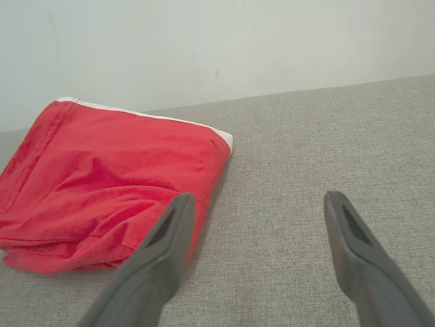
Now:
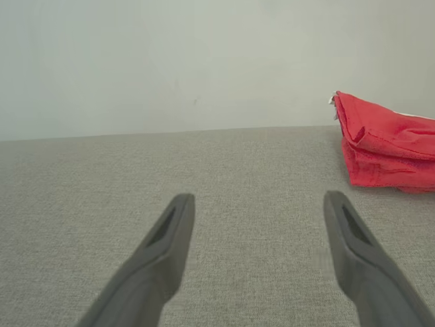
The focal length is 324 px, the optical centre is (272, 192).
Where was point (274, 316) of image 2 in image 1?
[316, 259]
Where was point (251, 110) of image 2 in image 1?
[273, 78]
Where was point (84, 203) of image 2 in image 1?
hidden
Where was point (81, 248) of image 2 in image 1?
hidden
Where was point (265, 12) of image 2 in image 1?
out of view
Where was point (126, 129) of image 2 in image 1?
[151, 108]
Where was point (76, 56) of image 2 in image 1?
[98, 38]
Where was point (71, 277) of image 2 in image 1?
hidden
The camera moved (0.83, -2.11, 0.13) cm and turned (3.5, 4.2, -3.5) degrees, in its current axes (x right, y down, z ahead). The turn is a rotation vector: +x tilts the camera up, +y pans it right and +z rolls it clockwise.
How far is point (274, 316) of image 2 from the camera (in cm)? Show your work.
Same point in image 1: (316, 259)
Lens distortion: small
Corrected for the turn = (316, 259) rotated by (-3.5, -4.2, 3.5) degrees = (288, 281)
Parallax in y = 281 - 316 = -35 px
Pixels from centre = 281 - 192 = 89 px
Depth = (focal length * move down - pixels from centre * move ahead) / parallax = (324 * (-2.11) - 89 * 0.13) / (-35) = (-683.64 - 11.57) / (-35) = -695.21 / (-35) = 19.9 cm
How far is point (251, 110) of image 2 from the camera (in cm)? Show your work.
Same point in image 1: (273, 78)
Lens distortion: small
Corrected for the turn = (273, 78) rotated by (-3.5, -4.2, 3.5) degrees = (256, 99)
Parallax in y = 99 - 110 = -11 px
Pixels from centre = 99 - 192 = -93 px
Depth = (focal length * move down - pixels from centre * move ahead) / parallax = (324 * (-2.11) - (-93) * 0.13) / (-11) = (-683.64 - (-12.09)) / (-11) = -671.55 / (-11) = 61.0 cm
